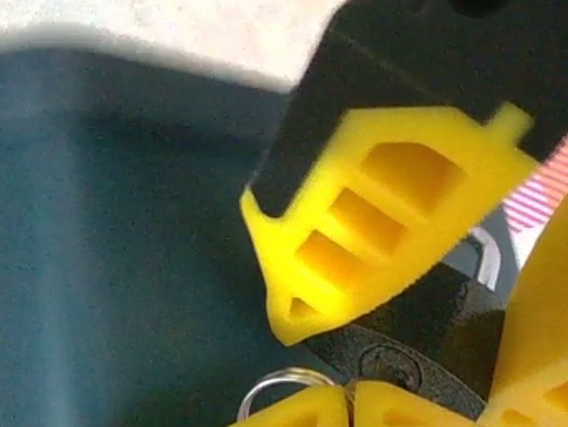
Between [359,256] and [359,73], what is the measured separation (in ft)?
0.101

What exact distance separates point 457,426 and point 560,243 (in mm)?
44

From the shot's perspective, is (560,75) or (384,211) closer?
(560,75)

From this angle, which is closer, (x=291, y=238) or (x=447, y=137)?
(x=447, y=137)

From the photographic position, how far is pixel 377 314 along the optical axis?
106mm

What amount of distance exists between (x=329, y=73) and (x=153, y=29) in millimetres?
327

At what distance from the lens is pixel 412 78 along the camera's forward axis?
0.061 metres

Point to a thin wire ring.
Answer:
[274, 387]

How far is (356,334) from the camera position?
0.105 metres

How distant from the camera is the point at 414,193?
7.5 centimetres

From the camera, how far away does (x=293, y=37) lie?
497 millimetres

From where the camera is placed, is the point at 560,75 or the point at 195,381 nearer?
the point at 560,75

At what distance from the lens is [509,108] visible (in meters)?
0.060

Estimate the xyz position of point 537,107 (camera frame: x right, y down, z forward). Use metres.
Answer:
(0.024, -0.010, 0.059)

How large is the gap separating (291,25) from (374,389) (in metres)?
0.447

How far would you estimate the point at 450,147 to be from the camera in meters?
0.065

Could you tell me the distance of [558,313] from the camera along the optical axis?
96 millimetres

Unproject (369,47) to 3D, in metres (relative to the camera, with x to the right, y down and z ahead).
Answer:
(0.008, -0.016, 0.061)
